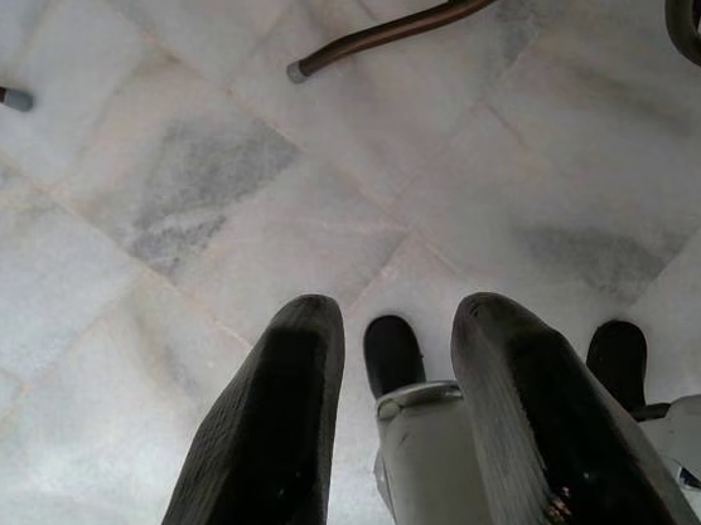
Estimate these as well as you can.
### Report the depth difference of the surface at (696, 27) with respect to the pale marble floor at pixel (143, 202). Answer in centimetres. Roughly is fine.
Just about -17 centimetres.

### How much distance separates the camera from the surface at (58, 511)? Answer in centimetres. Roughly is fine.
68 centimetres or so.

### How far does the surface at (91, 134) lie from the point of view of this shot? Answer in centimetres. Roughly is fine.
I'd say 72 centimetres.

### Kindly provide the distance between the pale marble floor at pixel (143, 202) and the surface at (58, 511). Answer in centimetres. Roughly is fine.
It's about 43 centimetres.

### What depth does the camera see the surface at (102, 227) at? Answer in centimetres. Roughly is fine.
Looks like 71 centimetres.

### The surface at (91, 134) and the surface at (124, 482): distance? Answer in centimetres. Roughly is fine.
Somewhere around 48 centimetres.

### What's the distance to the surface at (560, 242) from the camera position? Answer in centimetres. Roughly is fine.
I'd estimate 67 centimetres.

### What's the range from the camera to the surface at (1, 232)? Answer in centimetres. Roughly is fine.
I'd say 72 centimetres.

